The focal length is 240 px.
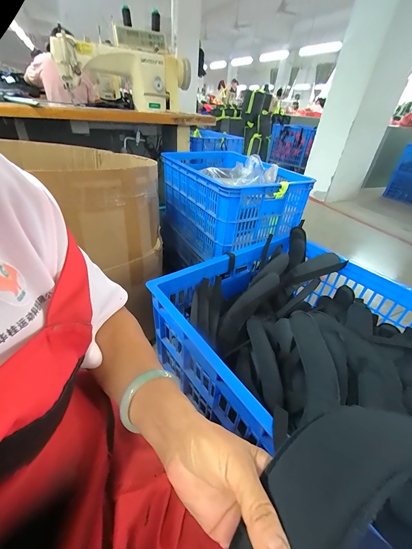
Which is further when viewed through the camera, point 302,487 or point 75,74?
point 75,74

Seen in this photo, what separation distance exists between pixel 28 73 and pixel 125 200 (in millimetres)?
2167

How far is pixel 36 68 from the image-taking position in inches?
71.52

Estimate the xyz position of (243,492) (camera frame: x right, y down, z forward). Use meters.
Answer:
(0.027, 0.156, 0.173)

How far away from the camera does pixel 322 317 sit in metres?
0.69

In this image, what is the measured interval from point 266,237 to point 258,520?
33.74 inches

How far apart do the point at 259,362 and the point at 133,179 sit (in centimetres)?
59.6

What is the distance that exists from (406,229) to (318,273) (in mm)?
1870

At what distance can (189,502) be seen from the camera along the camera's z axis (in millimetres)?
201

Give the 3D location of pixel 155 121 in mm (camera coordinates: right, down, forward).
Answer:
(-232, -703, 1114)

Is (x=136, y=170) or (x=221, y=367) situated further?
(x=136, y=170)

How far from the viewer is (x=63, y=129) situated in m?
1.01

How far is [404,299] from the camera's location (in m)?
0.69

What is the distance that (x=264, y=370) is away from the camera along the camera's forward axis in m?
0.62

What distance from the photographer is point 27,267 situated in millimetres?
190

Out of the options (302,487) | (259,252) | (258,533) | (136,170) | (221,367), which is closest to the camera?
(258,533)

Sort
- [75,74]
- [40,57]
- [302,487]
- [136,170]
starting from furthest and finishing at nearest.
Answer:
[40,57] > [75,74] > [136,170] > [302,487]

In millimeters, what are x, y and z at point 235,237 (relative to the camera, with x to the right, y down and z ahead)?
(104, -133, 861)

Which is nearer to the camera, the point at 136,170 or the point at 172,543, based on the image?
the point at 172,543

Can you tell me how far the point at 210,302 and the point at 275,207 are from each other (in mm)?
432

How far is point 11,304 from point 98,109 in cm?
117.3

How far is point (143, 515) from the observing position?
0.801 ft

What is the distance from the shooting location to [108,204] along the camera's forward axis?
62.5 cm
